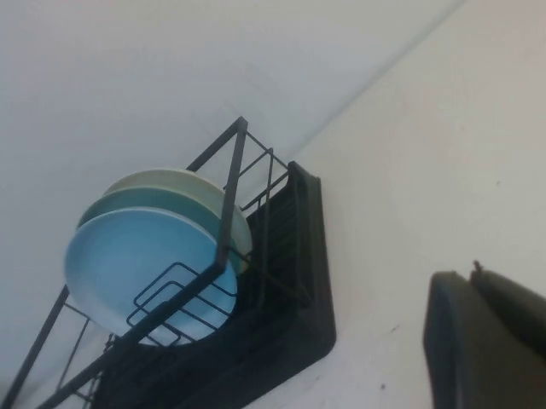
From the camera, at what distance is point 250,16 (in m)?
0.722

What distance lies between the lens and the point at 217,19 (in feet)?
2.355

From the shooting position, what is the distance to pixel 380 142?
63.4cm

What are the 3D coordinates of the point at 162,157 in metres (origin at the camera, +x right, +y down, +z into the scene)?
(-0.159, -0.082, 0.790)

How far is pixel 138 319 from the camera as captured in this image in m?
0.586

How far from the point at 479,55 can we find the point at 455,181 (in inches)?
8.07

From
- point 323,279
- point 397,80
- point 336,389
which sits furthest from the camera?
point 397,80

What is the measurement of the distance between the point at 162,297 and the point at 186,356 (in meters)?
0.069

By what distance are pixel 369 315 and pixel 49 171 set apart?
1.809 feet

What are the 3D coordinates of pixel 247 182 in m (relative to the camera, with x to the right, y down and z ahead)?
(-0.030, -0.045, 0.832)

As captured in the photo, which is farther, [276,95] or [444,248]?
[276,95]

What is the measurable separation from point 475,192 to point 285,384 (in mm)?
235

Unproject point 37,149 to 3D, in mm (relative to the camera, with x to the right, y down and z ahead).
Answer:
(-334, -89, 758)

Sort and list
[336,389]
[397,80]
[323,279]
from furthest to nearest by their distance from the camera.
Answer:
[397,80]
[323,279]
[336,389]

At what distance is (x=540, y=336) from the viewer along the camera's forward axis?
0.087 meters

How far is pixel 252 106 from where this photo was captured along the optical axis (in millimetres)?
780

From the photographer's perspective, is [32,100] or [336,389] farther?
[32,100]

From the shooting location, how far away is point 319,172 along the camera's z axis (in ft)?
2.350

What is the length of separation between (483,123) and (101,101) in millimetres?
512

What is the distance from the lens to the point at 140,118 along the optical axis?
0.760 meters

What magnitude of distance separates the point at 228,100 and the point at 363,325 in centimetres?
44.7

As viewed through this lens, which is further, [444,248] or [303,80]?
[303,80]

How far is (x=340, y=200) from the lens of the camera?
613 millimetres
